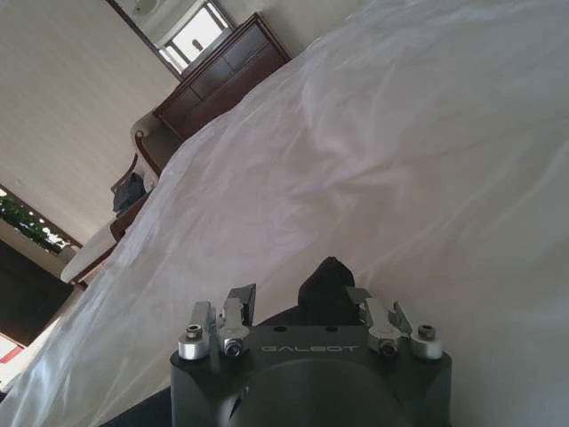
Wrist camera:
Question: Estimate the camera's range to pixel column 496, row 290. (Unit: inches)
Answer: 6.7in

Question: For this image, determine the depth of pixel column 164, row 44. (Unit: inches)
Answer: 119.0in

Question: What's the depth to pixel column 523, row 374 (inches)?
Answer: 5.4in

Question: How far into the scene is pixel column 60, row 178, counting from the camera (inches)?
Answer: 146.6in

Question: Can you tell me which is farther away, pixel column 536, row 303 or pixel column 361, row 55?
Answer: Pixel column 361, row 55

